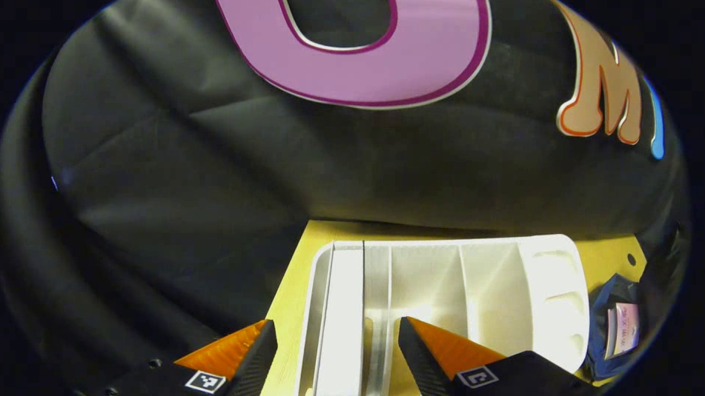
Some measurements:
So how far away from us is the point at (381, 210) in this picture? Answer: 16 inches
Estimate the camera's range to the bookshelf located at (528, 297). Answer: 8 inches
From this vantage point, how far off is the point at (528, 152)? Answer: 10 inches
